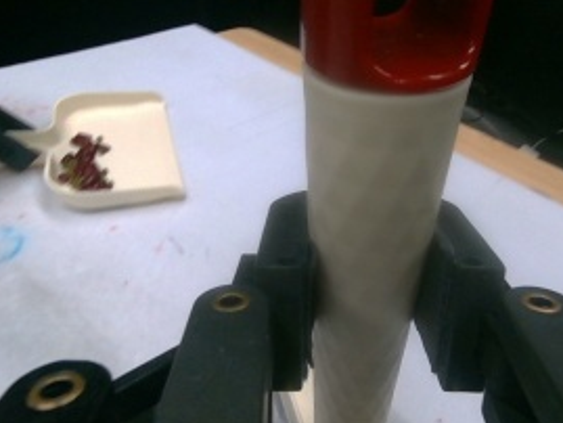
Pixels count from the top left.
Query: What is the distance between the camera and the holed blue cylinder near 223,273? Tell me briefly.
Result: I can't tell, because I don't see any holed blue cylinder.
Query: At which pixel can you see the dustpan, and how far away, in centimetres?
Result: 116,145, 44.7 centimeters
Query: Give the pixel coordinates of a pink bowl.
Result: I don't see any pink bowl in this image.
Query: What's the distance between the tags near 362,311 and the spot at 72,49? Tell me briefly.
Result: I can't see the tags here.
